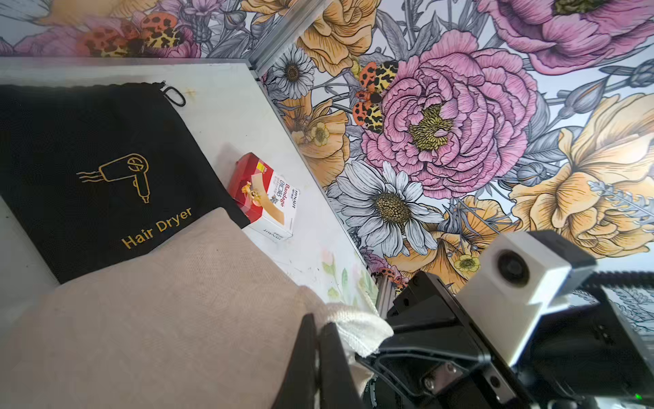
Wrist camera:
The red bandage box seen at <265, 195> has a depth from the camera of 42.6 centimetres.
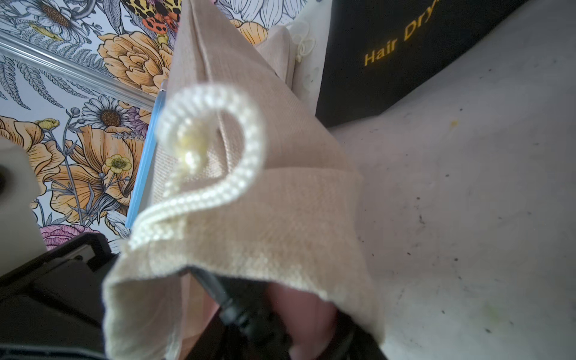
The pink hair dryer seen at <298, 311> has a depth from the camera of 6.4 centimetres.
